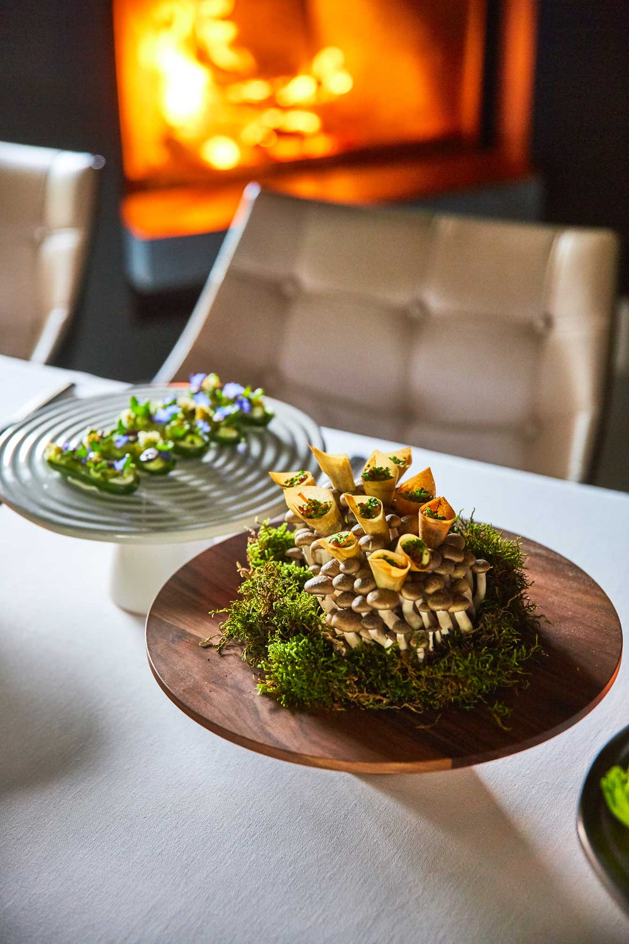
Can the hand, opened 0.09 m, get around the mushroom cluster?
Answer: No
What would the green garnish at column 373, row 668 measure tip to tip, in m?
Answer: 0.196 m
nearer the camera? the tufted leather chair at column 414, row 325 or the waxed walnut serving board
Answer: The waxed walnut serving board
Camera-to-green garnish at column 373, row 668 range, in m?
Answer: 0.810 m
